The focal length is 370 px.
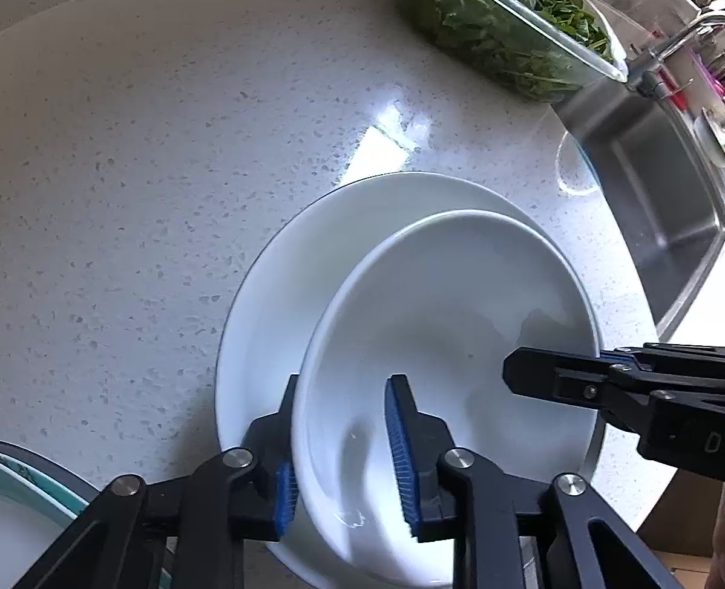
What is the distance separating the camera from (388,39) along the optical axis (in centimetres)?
22.9

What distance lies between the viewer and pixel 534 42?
219mm

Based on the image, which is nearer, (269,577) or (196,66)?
(269,577)

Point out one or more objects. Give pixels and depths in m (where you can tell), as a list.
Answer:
- sink (661,196)
- white bowl (449,365): 0.135 m
- wider white plate (262,329)

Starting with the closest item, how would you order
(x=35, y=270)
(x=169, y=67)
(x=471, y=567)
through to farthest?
(x=471, y=567) → (x=35, y=270) → (x=169, y=67)

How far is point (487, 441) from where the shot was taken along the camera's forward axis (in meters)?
0.136

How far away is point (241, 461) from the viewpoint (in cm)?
7.0

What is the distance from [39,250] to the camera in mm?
125

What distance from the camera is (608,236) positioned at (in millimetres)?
258

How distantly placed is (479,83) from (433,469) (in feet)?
0.904

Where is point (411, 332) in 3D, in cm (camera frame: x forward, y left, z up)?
(12.8, -1.7, -1.3)

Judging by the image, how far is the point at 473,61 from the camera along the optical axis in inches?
9.94

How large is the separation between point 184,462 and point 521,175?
0.259 metres

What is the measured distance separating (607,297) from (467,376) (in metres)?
0.184

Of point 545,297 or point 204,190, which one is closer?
point 545,297

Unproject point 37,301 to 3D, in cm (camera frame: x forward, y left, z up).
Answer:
(12.1, 14.7, -0.3)

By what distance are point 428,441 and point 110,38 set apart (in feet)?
0.912

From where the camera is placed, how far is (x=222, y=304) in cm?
15.2
